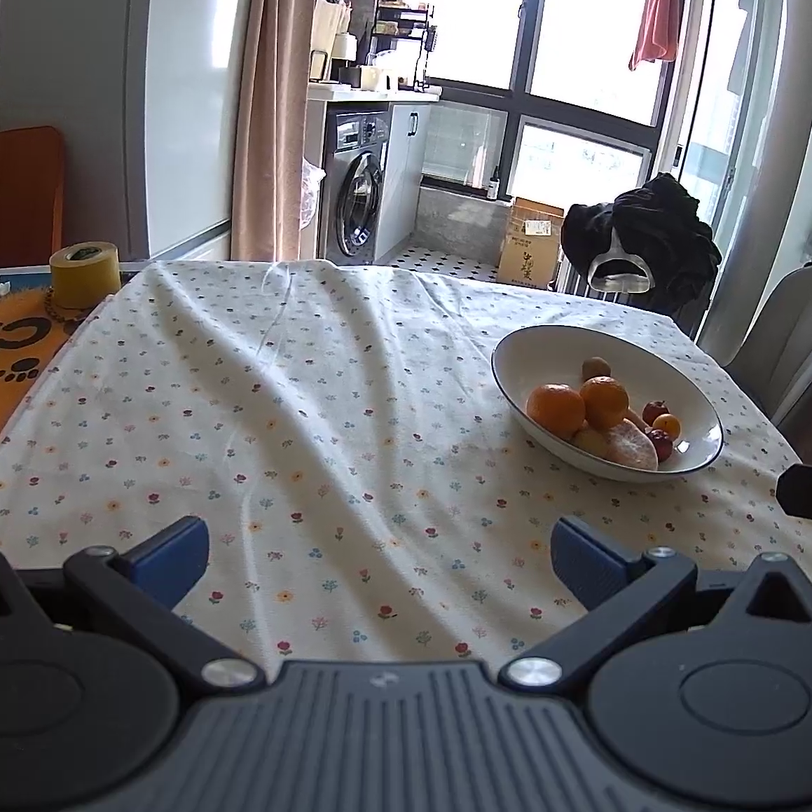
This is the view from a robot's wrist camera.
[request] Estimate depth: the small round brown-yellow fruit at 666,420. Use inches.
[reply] 15.3
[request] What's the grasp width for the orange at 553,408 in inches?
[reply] 1.7
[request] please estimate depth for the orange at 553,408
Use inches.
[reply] 13.9
